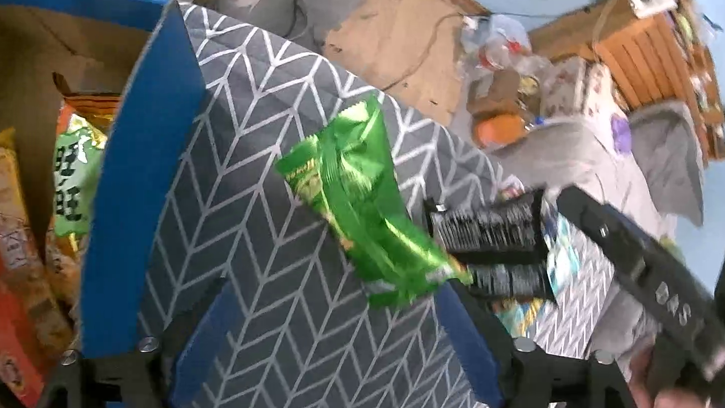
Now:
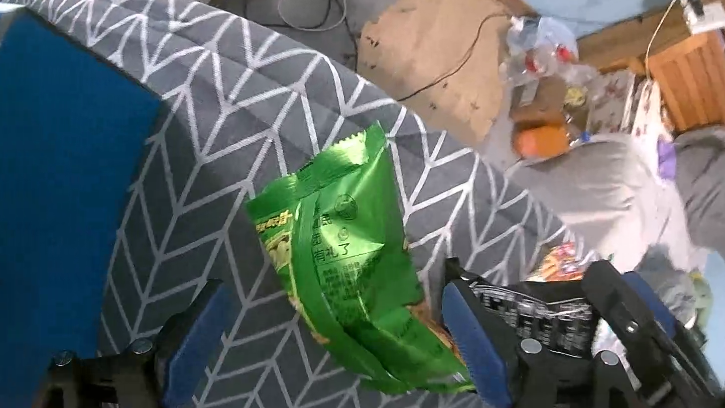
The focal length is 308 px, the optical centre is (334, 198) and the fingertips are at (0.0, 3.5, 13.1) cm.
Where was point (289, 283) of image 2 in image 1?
[322, 203]
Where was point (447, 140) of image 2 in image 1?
[415, 113]
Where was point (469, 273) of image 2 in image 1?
[441, 205]
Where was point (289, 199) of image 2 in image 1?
[313, 151]
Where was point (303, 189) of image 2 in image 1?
[322, 143]
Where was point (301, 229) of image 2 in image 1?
[327, 164]
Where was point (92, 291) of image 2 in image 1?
[141, 254]
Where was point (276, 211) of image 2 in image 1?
[303, 161]
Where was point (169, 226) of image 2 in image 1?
[214, 185]
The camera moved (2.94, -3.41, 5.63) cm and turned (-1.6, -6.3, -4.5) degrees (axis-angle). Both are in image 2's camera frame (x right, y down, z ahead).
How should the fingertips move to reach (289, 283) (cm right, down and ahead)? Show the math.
In image 1: (322, 203)
Lens distortion: small
Corrected for the turn = (322, 203) rotated by (1.6, 6.3, 4.5) degrees = (356, 195)
Shift in y = 195 - 283 = -88 px
Pixels from centre = 195 - 198 = -3 px
Depth = (focal length * move down - pixels from centre * move ahead) / shift = (308 * (-3.41) - (-3) * 5.63) / (-88) = (-1050.28 - (-16.89)) / (-88) = -1033.39 / (-88) = 11.7 cm
Right of the camera ≈ -1.8 cm
Down from the camera ≈ 3.4 cm
From the fingertips = (right, down, depth) - fingertips = (-1.8, 3.4, 11.7) - (0.0, 3.5, 13.1) = (-1.8, -0.1, -1.4) cm
If I closed now, would that point be between the fingertips? yes
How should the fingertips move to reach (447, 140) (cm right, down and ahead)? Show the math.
In image 1: (415, 113)
Lens distortion: too large to triangulate
Depth by eye ≈ 16.3 cm
Right of the camera ≈ 6.3 cm
Down from the camera ≈ -3.2 cm
From the fingertips = (right, down, depth) - fingertips = (6.3, -3.2, 16.3) - (0.0, 3.5, 13.1) = (6.3, -6.7, 3.2) cm
If I closed now, would that point be between the fingertips? no
